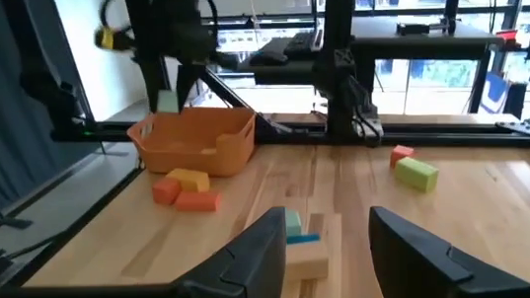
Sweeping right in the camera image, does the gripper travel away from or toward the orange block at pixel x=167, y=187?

away from

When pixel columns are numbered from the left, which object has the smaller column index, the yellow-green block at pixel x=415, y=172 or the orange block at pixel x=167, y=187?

the orange block

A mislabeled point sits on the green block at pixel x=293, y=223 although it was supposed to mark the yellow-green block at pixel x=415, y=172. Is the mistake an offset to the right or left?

left

